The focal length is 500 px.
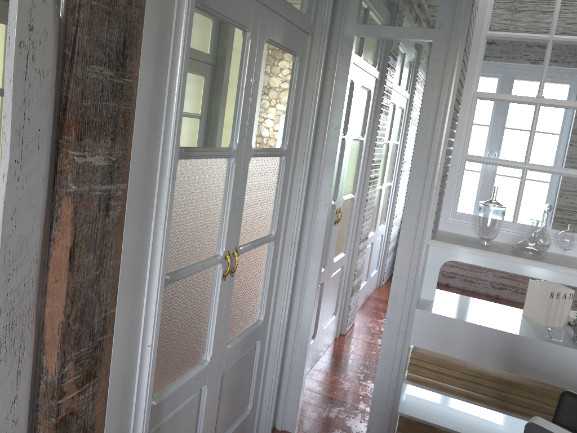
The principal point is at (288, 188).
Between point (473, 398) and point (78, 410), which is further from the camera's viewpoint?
point (473, 398)

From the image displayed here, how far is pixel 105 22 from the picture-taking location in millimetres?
1093

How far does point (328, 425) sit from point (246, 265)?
50.4 inches

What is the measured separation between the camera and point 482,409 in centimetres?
265

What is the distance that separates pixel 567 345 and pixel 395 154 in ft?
10.5

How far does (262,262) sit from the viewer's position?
2344mm

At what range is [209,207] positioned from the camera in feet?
5.87

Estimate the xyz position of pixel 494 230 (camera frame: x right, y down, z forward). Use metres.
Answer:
(0.99, 0.20, 2.40)

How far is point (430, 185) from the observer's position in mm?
2356

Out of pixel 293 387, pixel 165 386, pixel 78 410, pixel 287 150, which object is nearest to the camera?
pixel 78 410

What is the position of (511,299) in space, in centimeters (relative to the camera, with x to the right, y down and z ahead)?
(259, 128, 578)

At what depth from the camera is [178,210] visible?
1606 mm

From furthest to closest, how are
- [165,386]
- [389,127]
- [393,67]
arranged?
[389,127] > [393,67] > [165,386]

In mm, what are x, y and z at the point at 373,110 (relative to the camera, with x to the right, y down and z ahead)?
(656, -597, 3833)

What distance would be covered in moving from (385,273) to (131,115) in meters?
4.76

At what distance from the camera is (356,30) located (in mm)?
2447

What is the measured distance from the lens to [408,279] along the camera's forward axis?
2.43m

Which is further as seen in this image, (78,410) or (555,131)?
(555,131)

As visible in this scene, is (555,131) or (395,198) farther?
(395,198)

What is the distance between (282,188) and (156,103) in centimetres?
113

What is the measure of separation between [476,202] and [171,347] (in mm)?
1740

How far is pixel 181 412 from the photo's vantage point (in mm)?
1857

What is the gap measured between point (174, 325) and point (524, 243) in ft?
5.27
